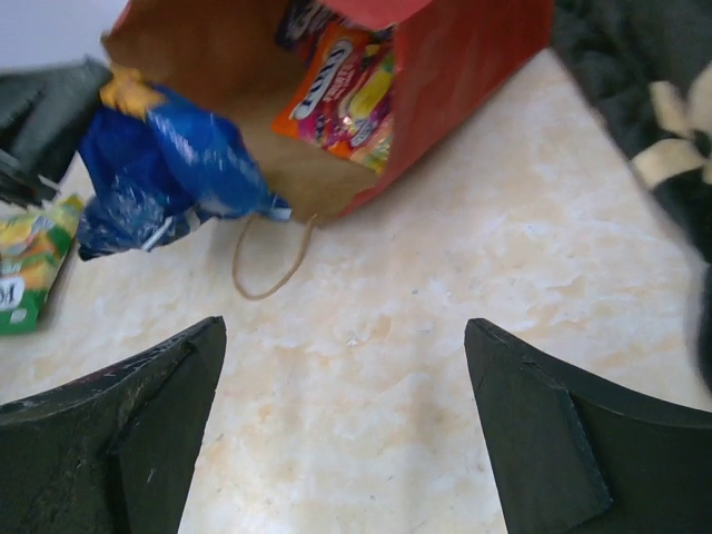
Q: For the log: distance between pixel (105, 439) and pixel (240, 69)?
A) 12.2 cm
B) 24.9 cm
C) 50.9 cm
D) 103.9 cm
A: C
Q: Calculate the distance from pixel (655, 165) to pixel (239, 141).
A) 15.3 cm
B) 4.3 cm
C) 8.1 cm
D) 29.0 cm
A: D
Q: Find the depth of pixel (655, 165).
A) 54.7 cm
B) 31.1 cm
A: B
